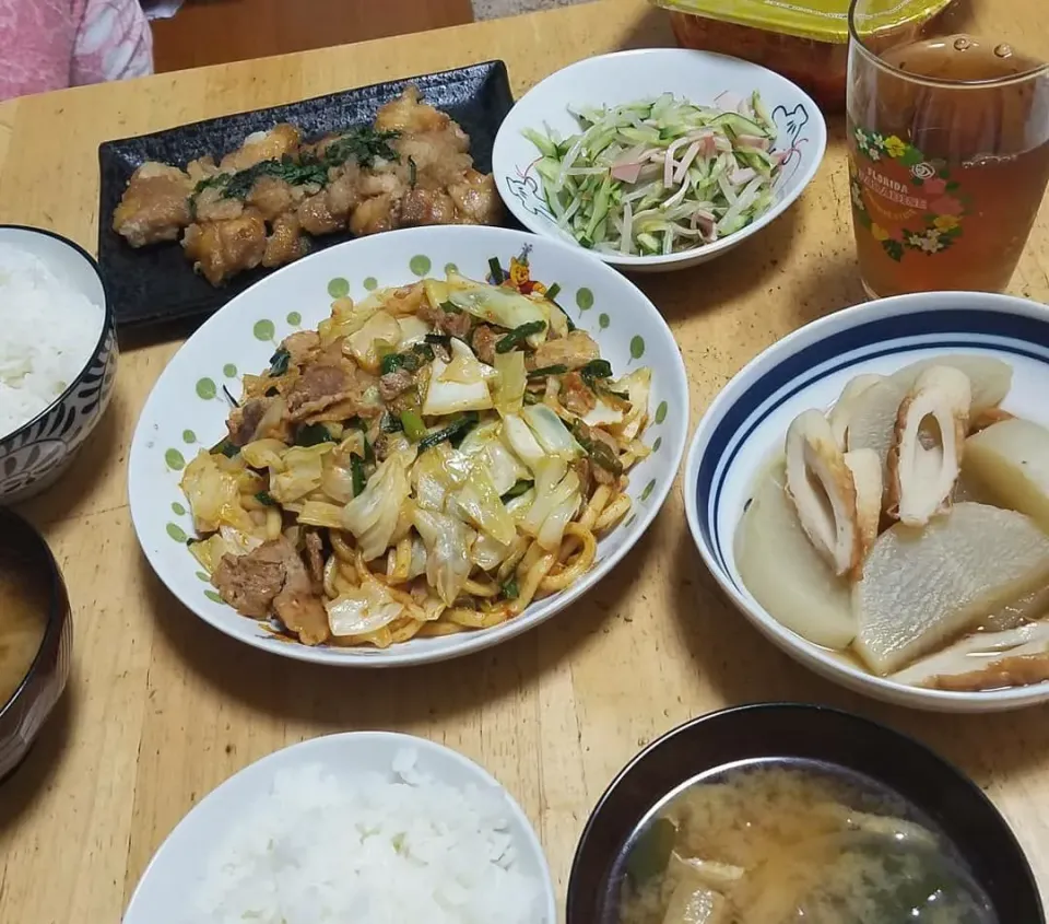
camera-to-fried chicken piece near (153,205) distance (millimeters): 693
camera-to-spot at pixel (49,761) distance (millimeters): 536
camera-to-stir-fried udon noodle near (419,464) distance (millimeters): 567
